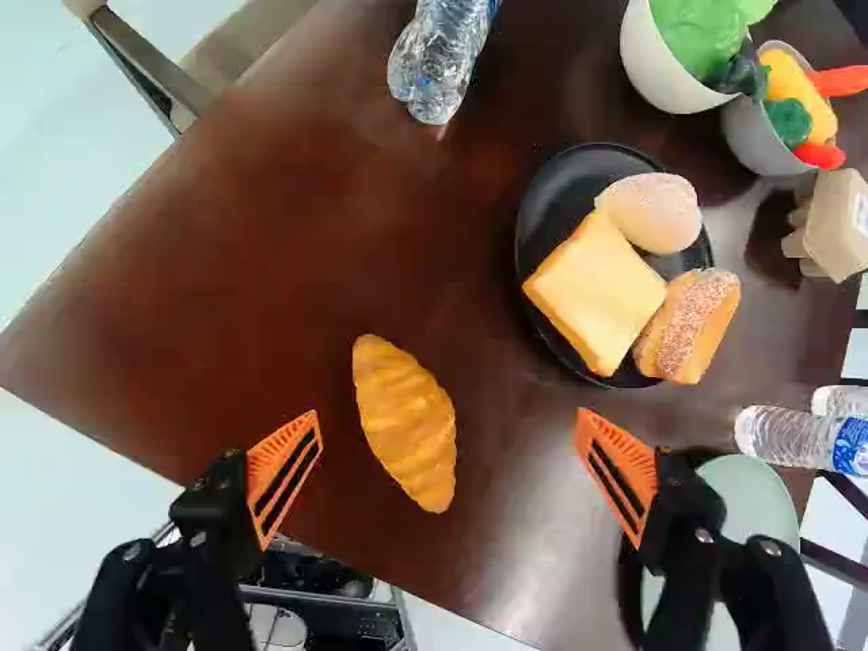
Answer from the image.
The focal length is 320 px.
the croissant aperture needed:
2.6 inches
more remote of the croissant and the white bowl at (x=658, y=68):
the white bowl
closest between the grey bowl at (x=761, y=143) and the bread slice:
the bread slice
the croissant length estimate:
4.8 inches
